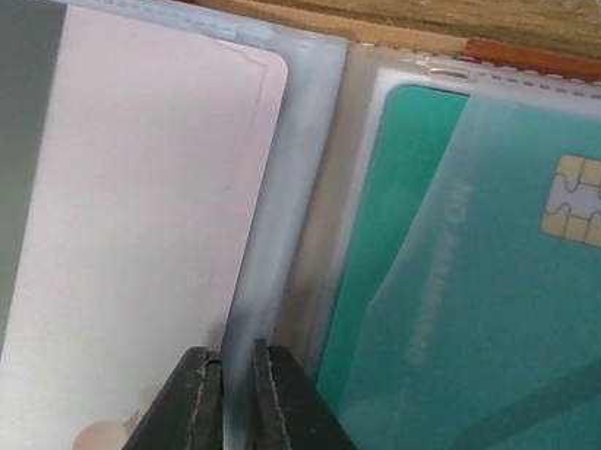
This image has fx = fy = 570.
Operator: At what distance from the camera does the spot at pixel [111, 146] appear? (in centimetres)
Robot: approx. 9.0 centimetres
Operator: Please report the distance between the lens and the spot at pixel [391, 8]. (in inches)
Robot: approx. 3.6 inches
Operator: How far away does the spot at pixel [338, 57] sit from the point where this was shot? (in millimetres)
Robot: approx. 88 millimetres
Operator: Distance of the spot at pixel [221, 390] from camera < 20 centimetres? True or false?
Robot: true
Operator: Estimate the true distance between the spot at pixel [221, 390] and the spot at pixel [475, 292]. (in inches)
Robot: approx. 1.6 inches
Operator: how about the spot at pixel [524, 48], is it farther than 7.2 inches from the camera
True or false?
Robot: false
